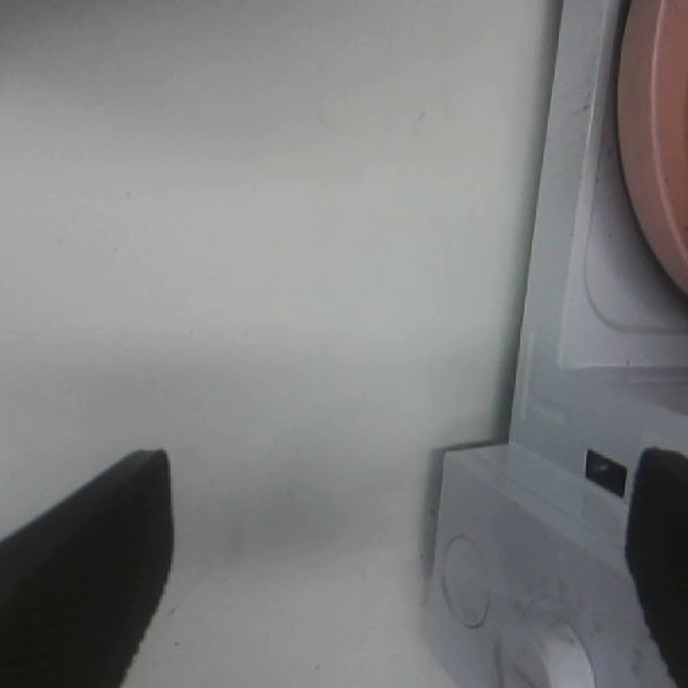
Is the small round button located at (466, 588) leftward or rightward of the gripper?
right
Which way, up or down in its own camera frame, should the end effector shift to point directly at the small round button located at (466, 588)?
down
